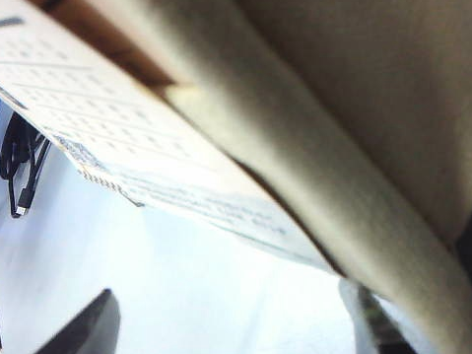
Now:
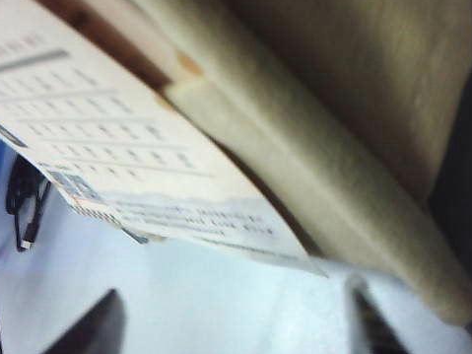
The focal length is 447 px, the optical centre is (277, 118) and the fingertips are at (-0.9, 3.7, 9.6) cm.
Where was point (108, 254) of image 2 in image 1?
[109, 223]
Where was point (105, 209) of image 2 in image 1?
[112, 179]
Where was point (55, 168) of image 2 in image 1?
[58, 133]
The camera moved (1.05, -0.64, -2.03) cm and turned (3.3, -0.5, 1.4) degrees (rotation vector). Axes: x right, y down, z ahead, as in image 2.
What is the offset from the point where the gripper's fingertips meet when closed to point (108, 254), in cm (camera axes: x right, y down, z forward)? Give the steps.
In image 1: (109, 223)
Lens distortion: small
Without the rotation = (109, 223) rotated by (-3.3, 0.5, -1.4) degrees = (114, 254)
Parallax in x = 114 - 108 = 6 px, too small to triangulate
Estimated depth ≈ 28.0 cm
Right of the camera = (x - centre x) · depth / focal length = (108 - 277) · 28.0 / 447 = -10.6 cm
Down from the camera = (y - centre y) · depth / focal length = (254 - 118) · 28.0 / 447 = 8.5 cm
From the fingertips = (right, down, depth) - fingertips = (-10.6, 8.5, 28.0) - (-0.9, 3.7, 9.6) = (-9.7, 4.8, 18.4) cm
Would the fingertips close on that exact spot? no
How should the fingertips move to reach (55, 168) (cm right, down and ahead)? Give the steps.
In image 1: (58, 133)
Lens distortion: small
Without the rotation = (58, 133) rotated by (-3.3, 0.5, -1.4) degrees = (63, 164)
Parallax in x = 63 - 55 = 8 px, too small to triangulate
Estimated depth ≈ 16.2 cm
Right of the camera = (x - centre x) · depth / focal length = (55 - 277) · 16.2 / 447 = -8.0 cm
Down from the camera = (y - centre y) · depth / focal length = (168 - 118) · 16.2 / 447 = 1.8 cm
From the fingertips = (right, down, depth) - fingertips = (-8.0, 1.8, 16.2) - (-0.9, 3.7, 9.6) = (-7.1, -1.9, 6.6) cm
Would the fingertips close on that exact spot? no
